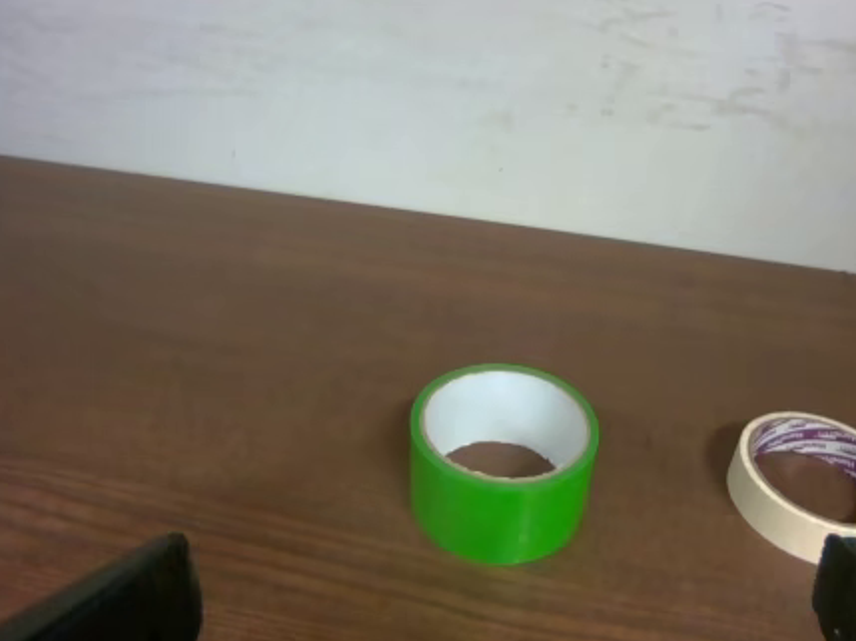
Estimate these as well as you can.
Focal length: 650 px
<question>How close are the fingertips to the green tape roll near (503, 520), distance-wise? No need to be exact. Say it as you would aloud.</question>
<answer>Nineteen centimetres</answer>
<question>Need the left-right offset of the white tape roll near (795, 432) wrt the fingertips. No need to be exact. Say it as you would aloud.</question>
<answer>Right: sixteen centimetres</answer>
